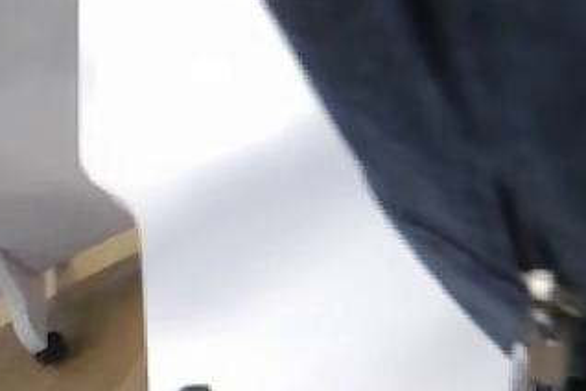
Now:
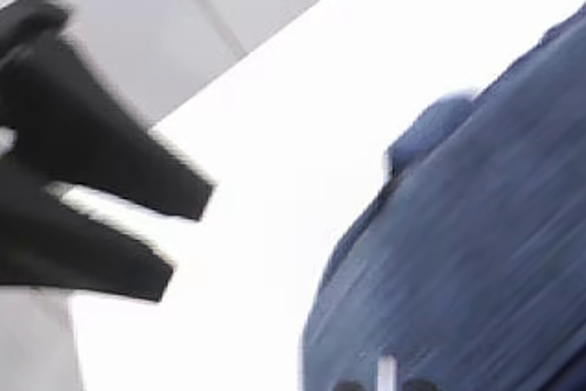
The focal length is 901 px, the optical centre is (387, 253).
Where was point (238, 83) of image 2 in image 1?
out of view
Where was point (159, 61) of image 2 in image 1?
out of view
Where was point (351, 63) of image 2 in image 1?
out of view
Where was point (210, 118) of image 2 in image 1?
out of view
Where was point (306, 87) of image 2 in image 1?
out of view
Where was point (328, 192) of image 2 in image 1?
out of view
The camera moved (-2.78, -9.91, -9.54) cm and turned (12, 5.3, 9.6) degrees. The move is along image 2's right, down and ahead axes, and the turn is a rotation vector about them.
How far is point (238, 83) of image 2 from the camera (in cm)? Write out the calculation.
In image 1: out of view, so can't triangulate
Depth ≈ 74.2 cm
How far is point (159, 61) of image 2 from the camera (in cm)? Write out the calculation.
In image 1: out of view, so can't triangulate
Depth ≈ 111.5 cm
